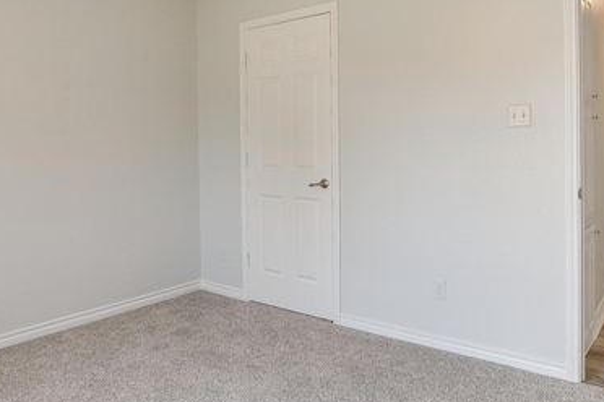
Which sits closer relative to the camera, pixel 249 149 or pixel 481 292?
pixel 481 292

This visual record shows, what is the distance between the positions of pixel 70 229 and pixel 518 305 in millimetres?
2802

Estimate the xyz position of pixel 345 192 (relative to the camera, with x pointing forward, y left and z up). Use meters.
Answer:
(3.42, -0.28, 0.07)

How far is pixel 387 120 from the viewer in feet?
10.4

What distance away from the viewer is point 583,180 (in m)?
2.72

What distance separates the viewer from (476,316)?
9.77 ft

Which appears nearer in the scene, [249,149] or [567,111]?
[567,111]

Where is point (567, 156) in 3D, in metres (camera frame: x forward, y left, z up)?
(2.58, -1.32, 0.23)

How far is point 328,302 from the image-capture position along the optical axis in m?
3.62

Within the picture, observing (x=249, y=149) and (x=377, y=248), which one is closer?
(x=377, y=248)

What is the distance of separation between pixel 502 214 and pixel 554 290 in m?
0.45

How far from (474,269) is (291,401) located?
1224mm

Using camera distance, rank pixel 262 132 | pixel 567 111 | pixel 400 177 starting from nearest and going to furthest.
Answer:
pixel 567 111 → pixel 400 177 → pixel 262 132

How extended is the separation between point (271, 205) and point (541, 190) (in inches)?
75.0

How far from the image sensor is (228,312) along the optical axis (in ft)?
12.6

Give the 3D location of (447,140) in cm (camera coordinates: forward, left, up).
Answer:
(296, -83, 35)

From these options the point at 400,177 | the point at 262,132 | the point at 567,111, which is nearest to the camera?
the point at 567,111

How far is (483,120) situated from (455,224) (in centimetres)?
61

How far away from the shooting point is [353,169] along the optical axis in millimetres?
3370

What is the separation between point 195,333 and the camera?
3409mm

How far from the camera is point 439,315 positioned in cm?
311

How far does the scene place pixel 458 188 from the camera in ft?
9.66

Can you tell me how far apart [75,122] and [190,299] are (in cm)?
160
